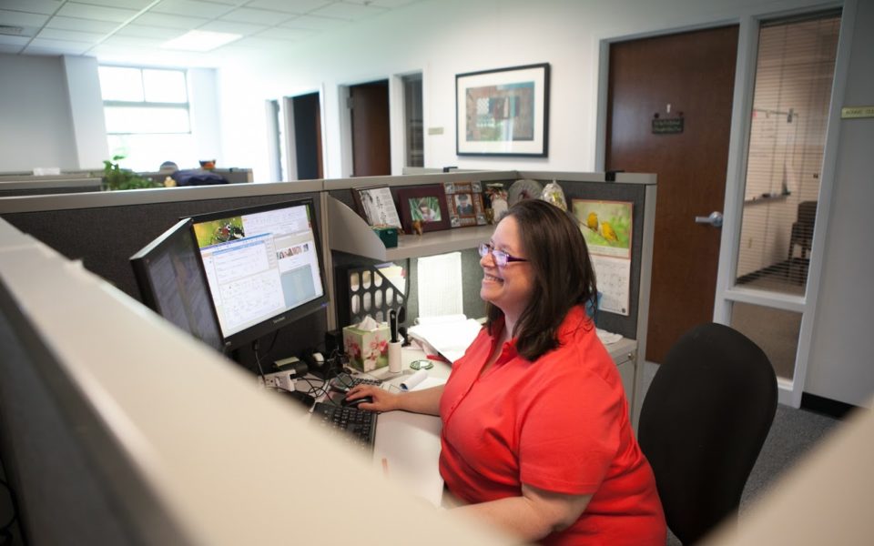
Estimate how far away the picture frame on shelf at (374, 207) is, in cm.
174.6
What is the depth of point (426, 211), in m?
1.913
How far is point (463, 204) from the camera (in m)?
2.043
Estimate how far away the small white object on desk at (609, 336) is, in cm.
192.5
